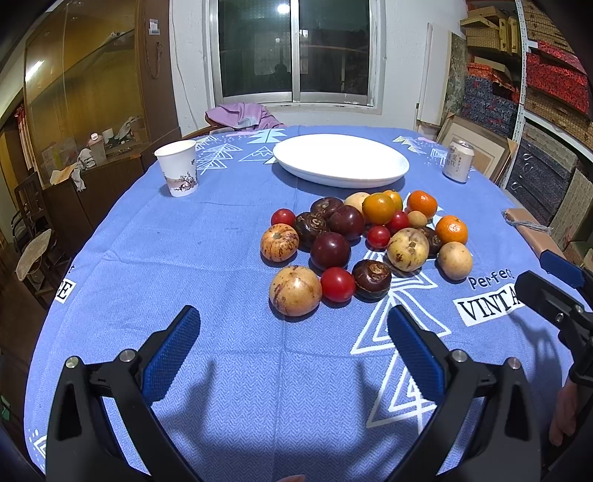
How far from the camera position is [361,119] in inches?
53.01

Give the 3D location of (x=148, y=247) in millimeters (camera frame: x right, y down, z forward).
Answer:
(-184, 4, 249)

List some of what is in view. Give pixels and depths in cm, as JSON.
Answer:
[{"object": "empty white oval plate", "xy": [341, 159], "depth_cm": 43.7}, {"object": "drink can", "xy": [459, 161], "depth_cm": 37.6}, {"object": "tan fruit", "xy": [295, 291], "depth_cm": 17.3}, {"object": "paper cup", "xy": [177, 172], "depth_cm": 32.1}, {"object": "red tomato", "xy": [337, 284], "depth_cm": 18.7}]

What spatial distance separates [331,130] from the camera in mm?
621

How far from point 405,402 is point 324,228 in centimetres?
18.8

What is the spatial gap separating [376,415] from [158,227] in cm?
33.0

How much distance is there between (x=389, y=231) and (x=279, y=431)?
0.788ft

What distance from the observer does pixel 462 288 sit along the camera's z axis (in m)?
0.197

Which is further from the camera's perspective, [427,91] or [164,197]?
[427,91]

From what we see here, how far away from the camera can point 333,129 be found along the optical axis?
2.079 feet

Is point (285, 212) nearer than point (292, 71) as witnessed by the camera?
Yes

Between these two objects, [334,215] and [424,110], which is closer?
[334,215]

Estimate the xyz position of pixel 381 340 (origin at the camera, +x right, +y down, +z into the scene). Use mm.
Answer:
(72, 78, 163)

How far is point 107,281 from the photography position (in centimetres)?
20.2

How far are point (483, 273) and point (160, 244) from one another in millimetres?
409

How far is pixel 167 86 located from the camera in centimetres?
98.8

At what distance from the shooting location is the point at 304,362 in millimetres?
155

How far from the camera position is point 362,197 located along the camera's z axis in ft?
0.900
